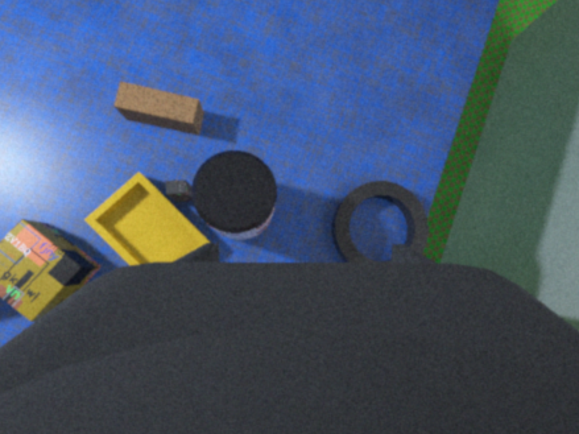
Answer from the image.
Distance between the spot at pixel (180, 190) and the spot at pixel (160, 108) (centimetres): 9 centimeters
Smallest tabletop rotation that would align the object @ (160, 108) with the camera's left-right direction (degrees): 11 deg
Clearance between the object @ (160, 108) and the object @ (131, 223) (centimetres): 6 centimeters
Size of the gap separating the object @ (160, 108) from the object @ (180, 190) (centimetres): 6 centimeters
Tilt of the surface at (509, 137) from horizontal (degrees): 90 deg
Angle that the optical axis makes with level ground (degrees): 82 deg
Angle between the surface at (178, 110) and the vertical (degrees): 90 deg
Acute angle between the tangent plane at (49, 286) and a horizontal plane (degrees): 0 deg
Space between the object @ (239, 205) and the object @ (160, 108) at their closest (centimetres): 6 centimeters
